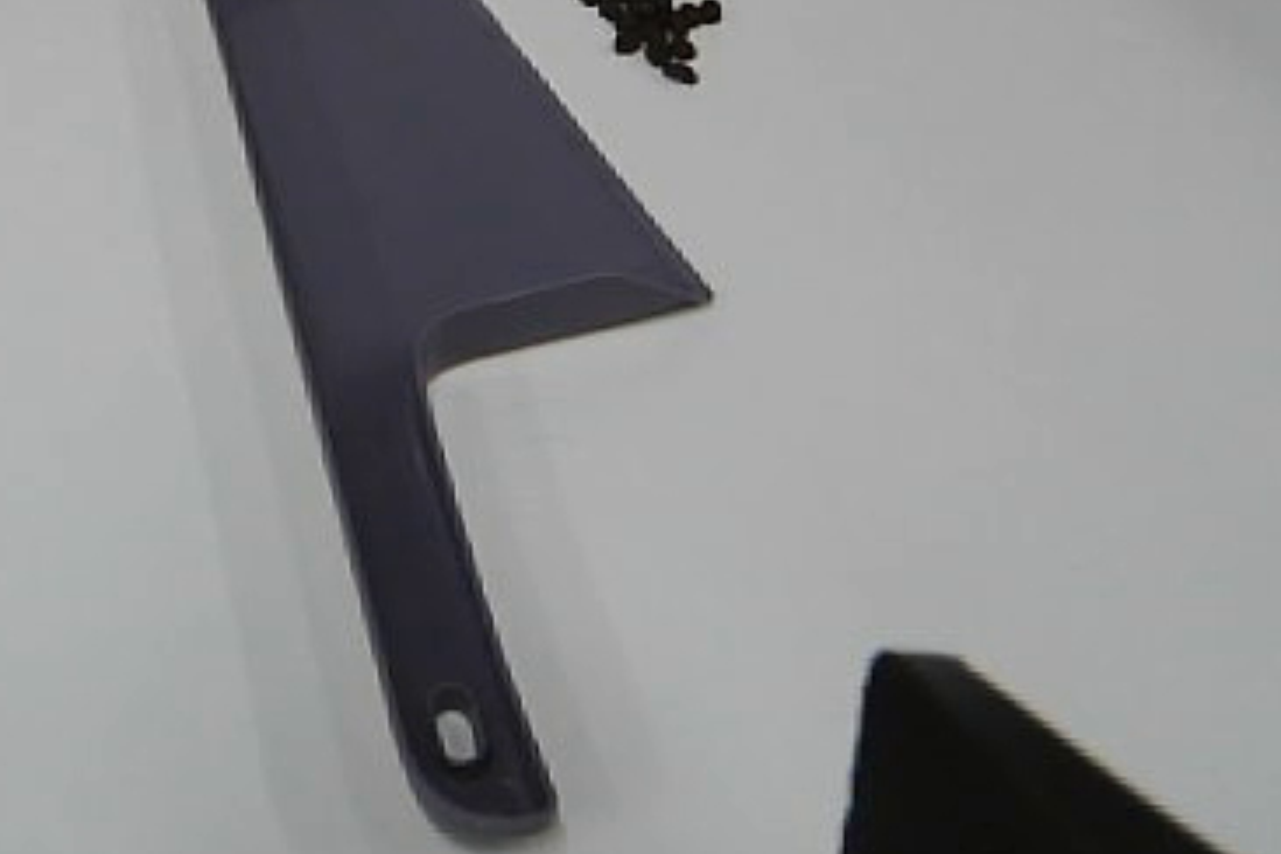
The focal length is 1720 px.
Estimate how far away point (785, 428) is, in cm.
45.6
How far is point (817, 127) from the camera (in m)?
0.53
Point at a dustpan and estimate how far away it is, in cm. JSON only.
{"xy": [418, 232], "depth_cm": 50.7}
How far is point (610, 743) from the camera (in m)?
0.40
